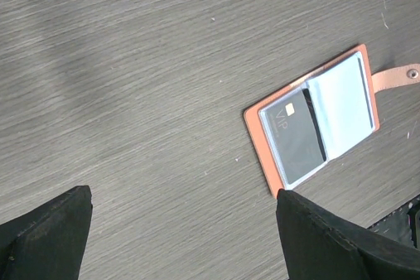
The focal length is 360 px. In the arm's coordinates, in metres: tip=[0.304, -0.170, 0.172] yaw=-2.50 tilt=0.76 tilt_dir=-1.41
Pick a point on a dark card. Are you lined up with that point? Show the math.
Dark card: pixel (295, 135)
Spot straight below the gripper: (105, 132)
Gap right in the image ≈ 0.186 m
Gap up in the image ≈ -0.014 m
Image right, in the arm's axes = (cos(yaw), sin(yaw)) = (cos(-2.50), sin(-2.50)) = (-0.801, -0.598)
Image up, in the arm's axes = (-sin(yaw), cos(yaw)) = (0.598, -0.801)
Move = gap right × image right + gap up × image up = 0.186 × (-0.801, -0.598) + (-0.014) × (0.598, -0.801) = (-0.157, -0.100) m
Target = tip + move = (0.304, -0.170) + (-0.157, -0.100) = (0.147, -0.270) m
Distance to move = √((-0.157)² + (-0.100)²) = 0.186 m
Lined up (within 0.02 m)? 0.186 ≥ 0.02, so no
